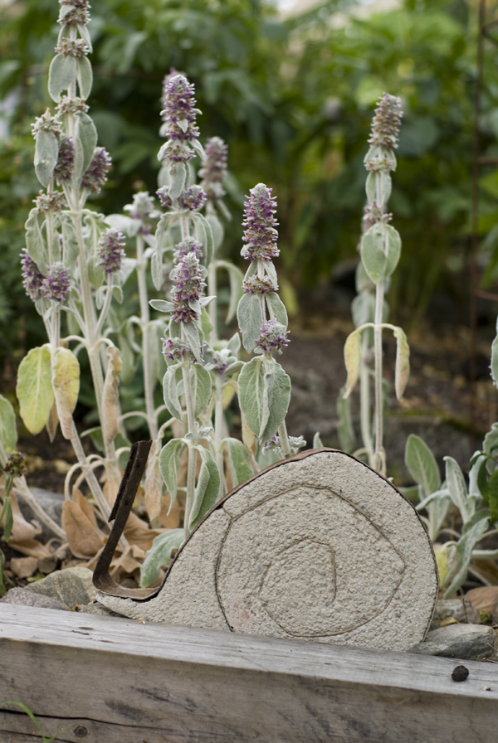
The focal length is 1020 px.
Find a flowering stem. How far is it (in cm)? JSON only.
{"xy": [145, 339], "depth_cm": 113.6}
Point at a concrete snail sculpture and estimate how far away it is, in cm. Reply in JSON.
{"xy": [298, 559], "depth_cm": 91.5}
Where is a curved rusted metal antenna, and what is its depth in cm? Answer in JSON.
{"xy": [121, 522], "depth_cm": 95.4}
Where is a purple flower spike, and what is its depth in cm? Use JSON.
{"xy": [260, 225], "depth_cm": 87.8}
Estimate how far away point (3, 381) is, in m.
1.52
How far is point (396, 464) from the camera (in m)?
1.54
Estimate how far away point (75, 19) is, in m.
0.98
